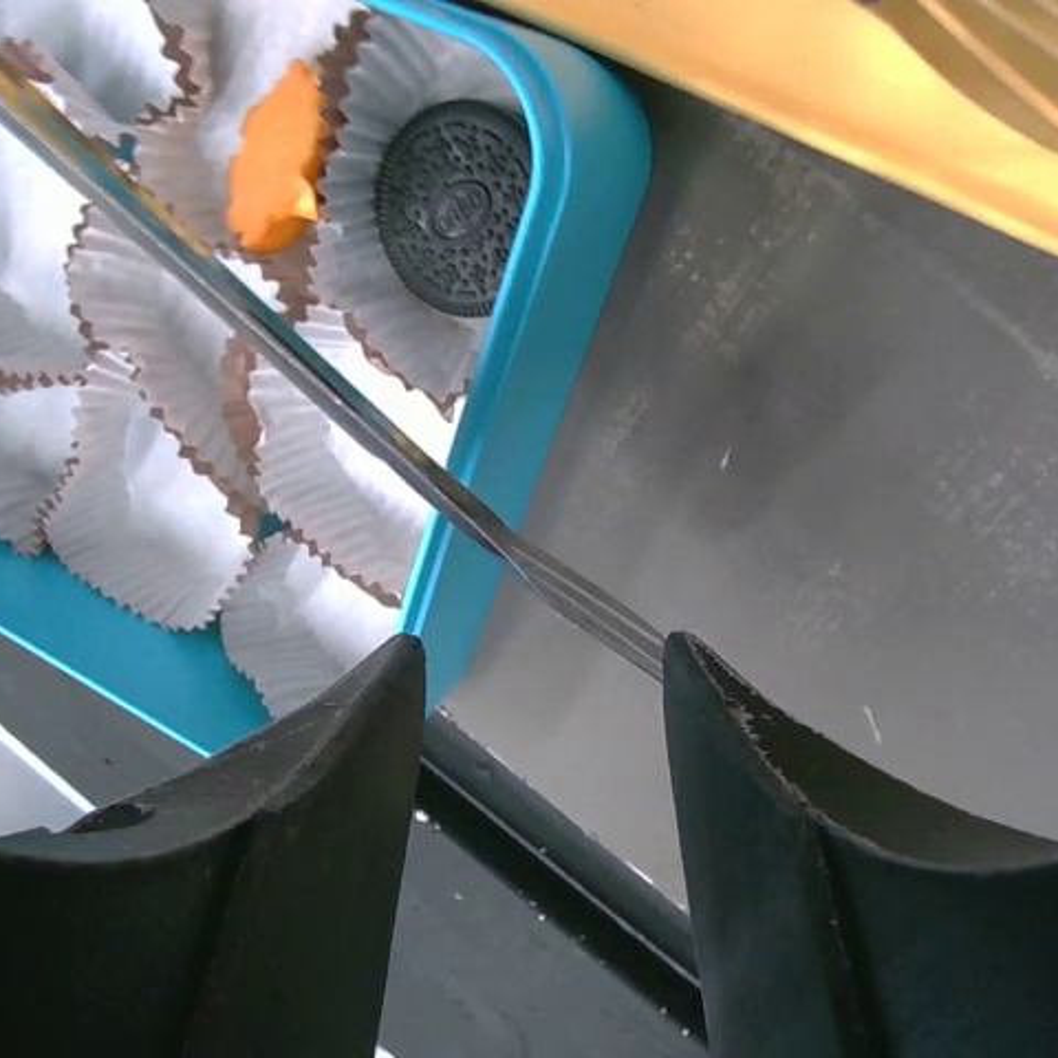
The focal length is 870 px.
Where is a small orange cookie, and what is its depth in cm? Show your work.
Pixel: (272, 177)
Opposite edges: (267, 251), (287, 71)
Apparent span = √((287 - 267)² + (251 - 71)²) = 181 px
True span ≈ 3.8 cm
Depth = focal length × true span / apparent span = 870 × 3.8 / 181 = 18.3 cm
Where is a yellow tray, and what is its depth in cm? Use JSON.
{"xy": [812, 67], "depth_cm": 16.4}
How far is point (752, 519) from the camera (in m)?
0.21
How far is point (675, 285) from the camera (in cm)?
19.3
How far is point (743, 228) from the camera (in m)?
0.18
